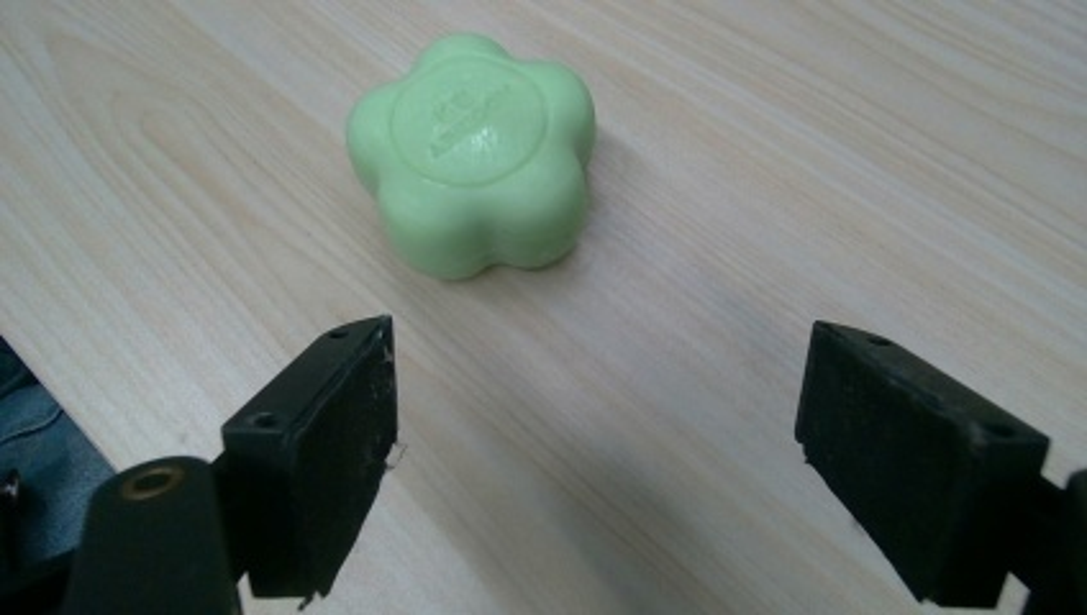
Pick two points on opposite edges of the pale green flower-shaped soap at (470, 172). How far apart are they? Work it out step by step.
Actual span ~ 6.4 cm
Opposite edges: (470, 37), (470, 275)
Span in the image = 275 - 37 = 238 px
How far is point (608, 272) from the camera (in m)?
0.16
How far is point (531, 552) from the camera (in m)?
0.14
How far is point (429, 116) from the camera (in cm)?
13.8
